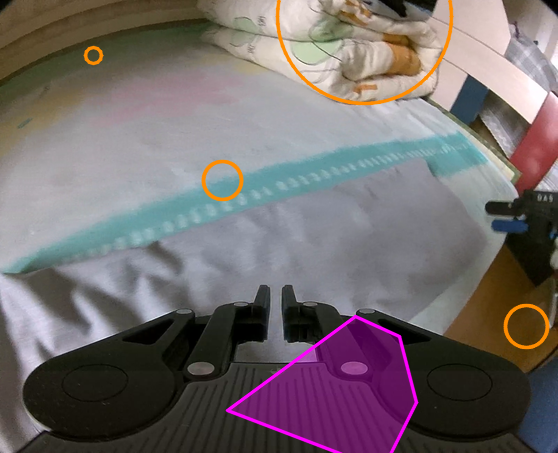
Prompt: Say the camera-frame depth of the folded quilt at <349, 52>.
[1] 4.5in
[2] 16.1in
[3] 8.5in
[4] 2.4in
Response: [2] 16.1in

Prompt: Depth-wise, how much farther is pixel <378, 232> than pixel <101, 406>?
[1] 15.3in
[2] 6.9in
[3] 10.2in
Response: [3] 10.2in

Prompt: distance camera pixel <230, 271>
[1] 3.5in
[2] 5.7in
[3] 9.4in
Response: [3] 9.4in

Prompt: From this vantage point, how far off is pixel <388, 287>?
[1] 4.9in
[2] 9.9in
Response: [2] 9.9in

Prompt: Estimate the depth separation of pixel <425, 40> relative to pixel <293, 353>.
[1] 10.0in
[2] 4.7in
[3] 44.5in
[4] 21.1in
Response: [1] 10.0in

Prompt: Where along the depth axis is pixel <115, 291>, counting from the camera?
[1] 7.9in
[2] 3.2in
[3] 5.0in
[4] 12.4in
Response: [1] 7.9in

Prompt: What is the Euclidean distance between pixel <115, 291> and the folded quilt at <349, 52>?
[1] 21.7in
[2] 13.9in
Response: [1] 21.7in

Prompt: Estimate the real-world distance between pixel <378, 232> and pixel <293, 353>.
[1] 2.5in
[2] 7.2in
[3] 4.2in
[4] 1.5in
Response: [2] 7.2in

